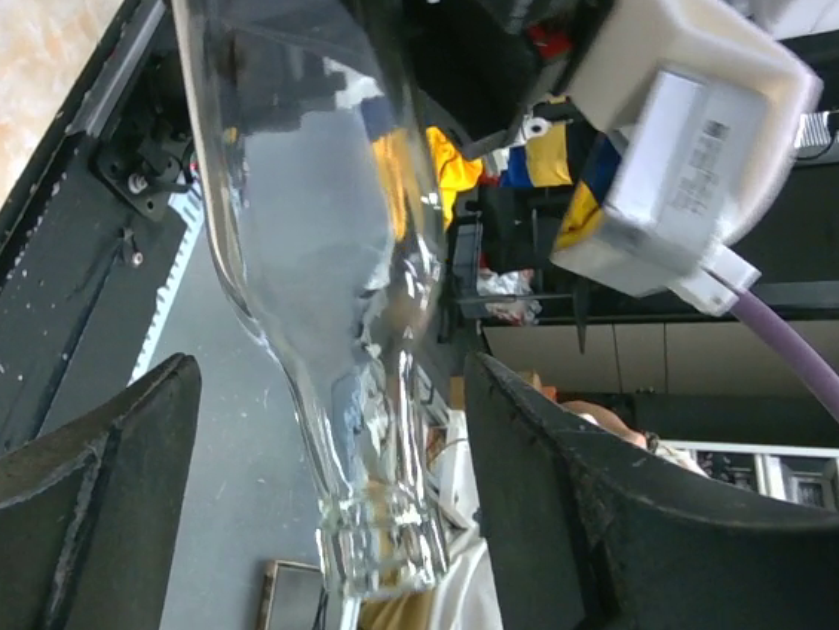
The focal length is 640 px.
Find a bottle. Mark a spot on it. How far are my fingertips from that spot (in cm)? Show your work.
Where the fingertips would meet: pixel (329, 366), depth ~ 14.9 cm
Bottle: pixel (312, 149), depth ~ 14.4 cm
Forward = object depth - fingertip depth = 14.4 - 14.9 = -0.5 cm
Right of the fingertips ~ -0.4 cm
Down from the fingertips ~ -4.9 cm
Total distance = sqrt(forward**2 + right**2 + down**2) = sqrt((-0.5)**2 + (-0.4)**2 + (-4.9)**2) = 4.9 cm
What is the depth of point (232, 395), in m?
0.554
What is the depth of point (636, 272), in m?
0.139
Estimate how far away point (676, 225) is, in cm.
12.7
